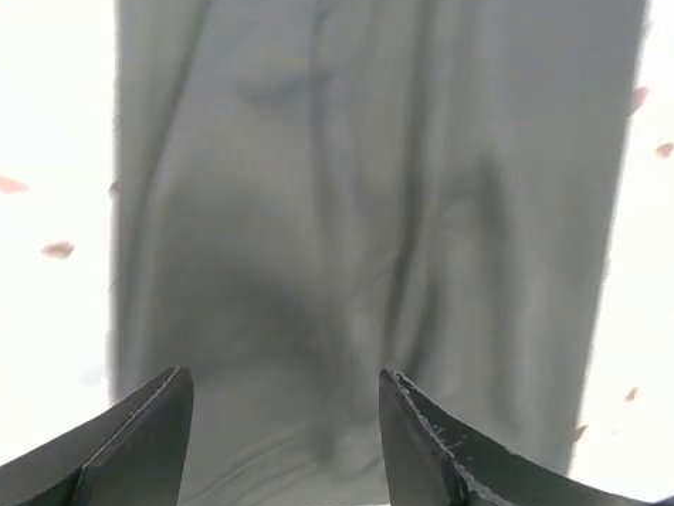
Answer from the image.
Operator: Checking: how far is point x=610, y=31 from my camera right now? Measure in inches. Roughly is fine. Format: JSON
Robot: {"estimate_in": 10}
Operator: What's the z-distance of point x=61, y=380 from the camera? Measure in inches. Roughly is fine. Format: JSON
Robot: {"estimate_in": 8}
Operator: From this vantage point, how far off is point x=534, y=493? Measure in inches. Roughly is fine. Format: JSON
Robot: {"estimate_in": 3}
